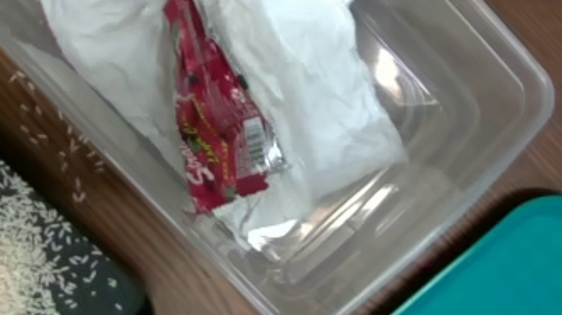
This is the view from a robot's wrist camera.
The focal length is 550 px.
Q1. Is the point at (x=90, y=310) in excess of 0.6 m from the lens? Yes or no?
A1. no

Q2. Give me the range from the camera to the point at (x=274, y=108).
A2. 0.342 m

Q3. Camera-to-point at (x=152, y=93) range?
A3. 0.342 m

